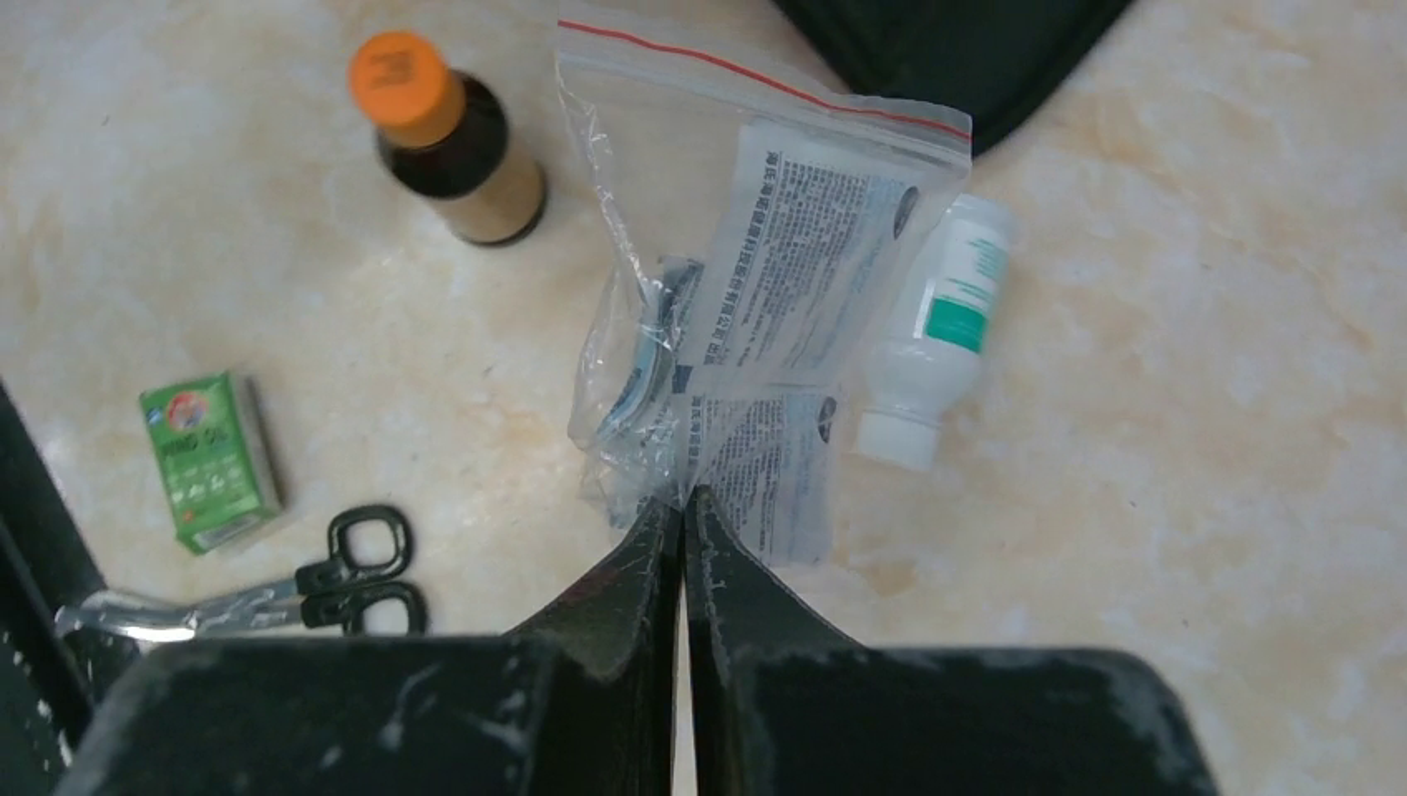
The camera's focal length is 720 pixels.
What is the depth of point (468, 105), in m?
0.222
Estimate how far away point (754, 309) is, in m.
0.131
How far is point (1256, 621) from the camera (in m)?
0.287
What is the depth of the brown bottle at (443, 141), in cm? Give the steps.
Real size: about 4.2 cm
Edges: (402, 183), (492, 92)
Size in pixels = sqrt((492 - 402)^2 + (183 - 92)^2) = 128 px
Distance from the camera = focal length * real size / size in pixels = 720 * 4.2 / 128 = 23.6 cm
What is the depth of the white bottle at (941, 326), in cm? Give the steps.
Real size: about 10.1 cm
Edges: (878, 458), (1000, 206)
Size in pixels = sqrt((1000 - 878)^2 + (458 - 206)^2) = 280 px
Distance from the camera = focal length * real size / size in pixels = 720 * 10.1 / 280 = 26.0 cm
